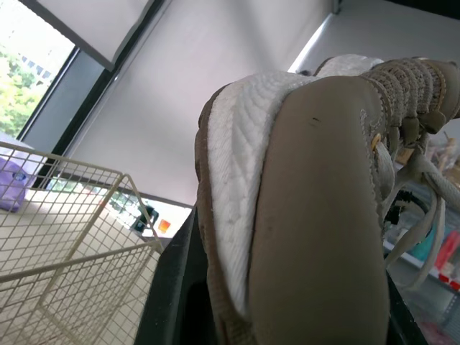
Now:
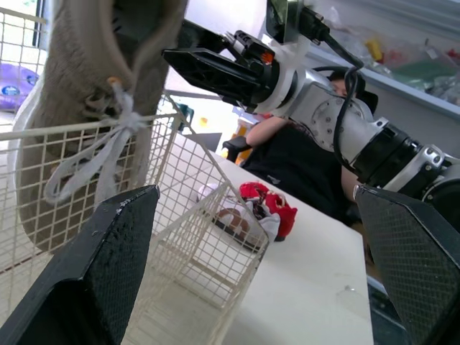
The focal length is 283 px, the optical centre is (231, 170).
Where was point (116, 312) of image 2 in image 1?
on the gripper
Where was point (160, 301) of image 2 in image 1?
out of view
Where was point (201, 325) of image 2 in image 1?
out of view
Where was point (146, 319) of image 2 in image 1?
out of view
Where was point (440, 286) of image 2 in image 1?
on the gripper
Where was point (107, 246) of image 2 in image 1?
on the gripper
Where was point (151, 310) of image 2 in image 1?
out of view
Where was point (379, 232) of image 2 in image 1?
on the gripper
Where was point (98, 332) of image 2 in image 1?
on the gripper
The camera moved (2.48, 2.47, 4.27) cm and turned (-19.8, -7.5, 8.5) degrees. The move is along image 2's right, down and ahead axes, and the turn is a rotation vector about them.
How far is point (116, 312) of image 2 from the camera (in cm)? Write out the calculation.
Same point in image 1: it moves with the camera, so can't triangulate
Estimated depth: about 6.6 cm
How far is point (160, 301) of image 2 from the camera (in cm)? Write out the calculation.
Same point in image 1: out of view, so can't triangulate
Estimated depth: about 30.6 cm
